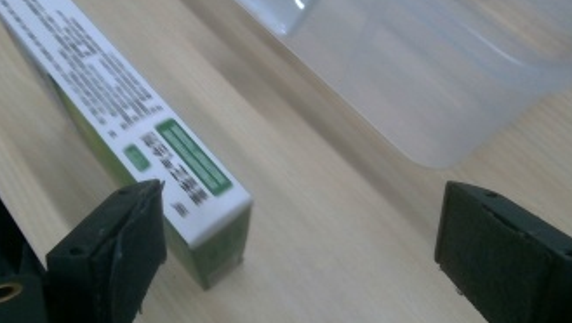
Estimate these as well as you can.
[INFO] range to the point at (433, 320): 0.214 m
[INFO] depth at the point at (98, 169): 0.222 m
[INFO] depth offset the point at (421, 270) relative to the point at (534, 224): 0.151 m
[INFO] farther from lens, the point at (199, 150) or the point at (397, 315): the point at (397, 315)
